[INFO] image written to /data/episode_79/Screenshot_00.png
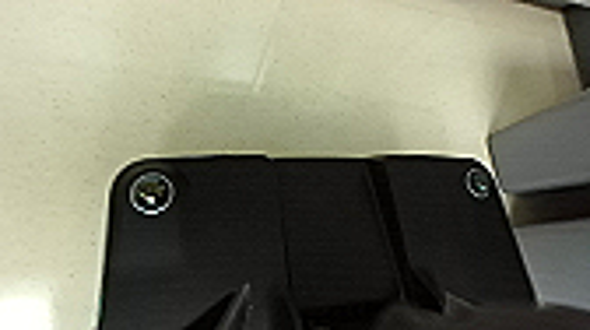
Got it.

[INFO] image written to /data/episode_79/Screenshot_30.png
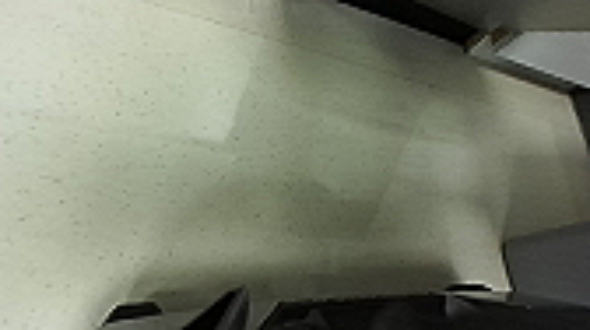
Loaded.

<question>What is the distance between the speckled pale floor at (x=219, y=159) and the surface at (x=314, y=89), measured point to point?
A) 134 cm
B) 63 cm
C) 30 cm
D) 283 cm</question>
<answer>C)</answer>
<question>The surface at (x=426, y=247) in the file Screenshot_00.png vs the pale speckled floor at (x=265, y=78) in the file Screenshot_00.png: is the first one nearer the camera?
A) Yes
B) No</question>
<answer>A)</answer>
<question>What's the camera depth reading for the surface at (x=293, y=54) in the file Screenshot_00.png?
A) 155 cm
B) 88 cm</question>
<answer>B)</answer>
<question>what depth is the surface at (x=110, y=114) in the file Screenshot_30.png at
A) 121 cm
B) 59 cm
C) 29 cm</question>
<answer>B)</answer>
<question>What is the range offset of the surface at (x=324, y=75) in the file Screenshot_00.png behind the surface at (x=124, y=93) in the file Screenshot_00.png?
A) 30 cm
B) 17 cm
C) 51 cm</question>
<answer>B)</answer>
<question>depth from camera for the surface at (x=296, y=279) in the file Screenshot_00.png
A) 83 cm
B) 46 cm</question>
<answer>B)</answer>
